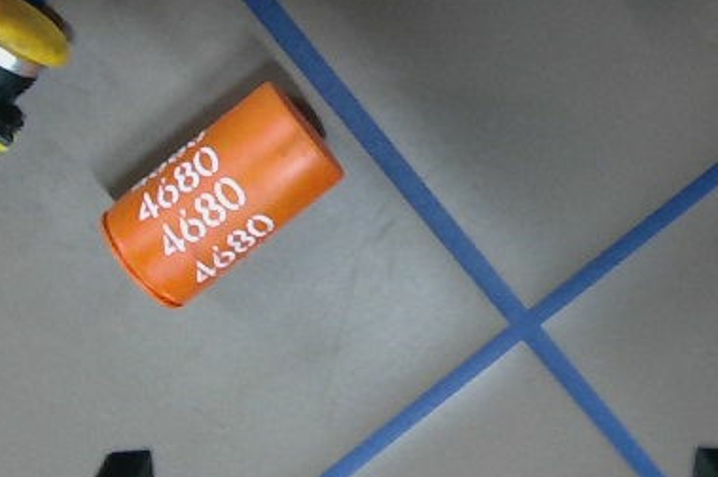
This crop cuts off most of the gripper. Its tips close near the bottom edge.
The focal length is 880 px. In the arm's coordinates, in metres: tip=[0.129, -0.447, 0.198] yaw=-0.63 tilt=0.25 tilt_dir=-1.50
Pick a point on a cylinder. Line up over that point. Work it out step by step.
Cylinder: at (260, 165)
Where the gripper would land: (322, 181)
Offset right in the picture ≈ -0.021 m
Offset up in the picture ≈ 0.008 m
Picture right, in the arm's axes = (cos(yaw), sin(yaw)) = (cos(-0.63), sin(-0.63)) = (0.808, -0.589)
Picture up, in the arm's axes = (-sin(yaw), cos(yaw)) = (0.589, 0.808)
Move = offset right × picture right + offset up × picture up = -0.021 × (0.808, -0.589) + 0.008 × (0.589, 0.808) = (-0.012, 0.019) m
Goal = tip + move = (0.129, -0.447) + (-0.012, 0.019) = (0.117, -0.428) m
Distance to move = √((-0.012)² + 0.019²) = 0.022 m
Lined up before moving (within 0.02 m)? 0.022 ≥ 0.02, so no
